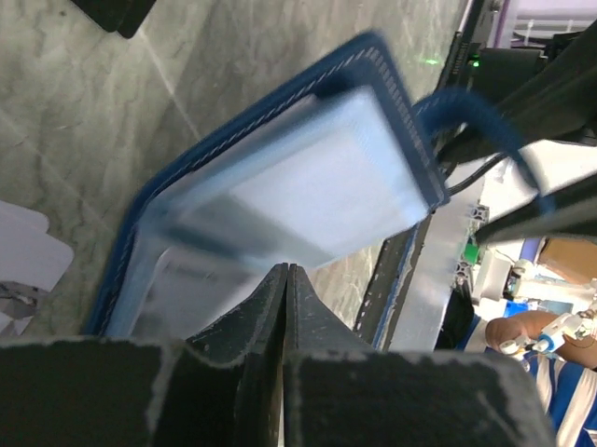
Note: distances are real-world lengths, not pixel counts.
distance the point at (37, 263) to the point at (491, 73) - 38 centimetres.
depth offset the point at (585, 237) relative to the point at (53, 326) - 4 centimetres.
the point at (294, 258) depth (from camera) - 15 centimetres.
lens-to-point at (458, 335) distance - 107 centimetres.
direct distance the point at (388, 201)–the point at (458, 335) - 107 centimetres.
